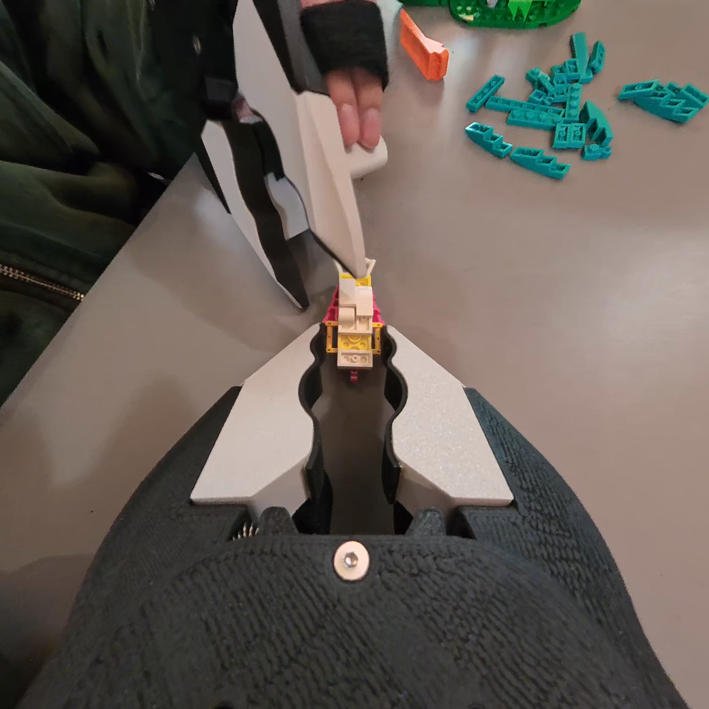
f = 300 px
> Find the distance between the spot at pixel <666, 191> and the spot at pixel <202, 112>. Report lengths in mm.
About 245 millimetres
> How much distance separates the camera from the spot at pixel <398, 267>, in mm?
About 171 millimetres
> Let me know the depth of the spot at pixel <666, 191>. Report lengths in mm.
About 161 millimetres
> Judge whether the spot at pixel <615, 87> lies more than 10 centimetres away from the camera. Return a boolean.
True
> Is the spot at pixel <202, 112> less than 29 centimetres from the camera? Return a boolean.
True
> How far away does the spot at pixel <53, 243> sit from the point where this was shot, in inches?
About 7.1 inches
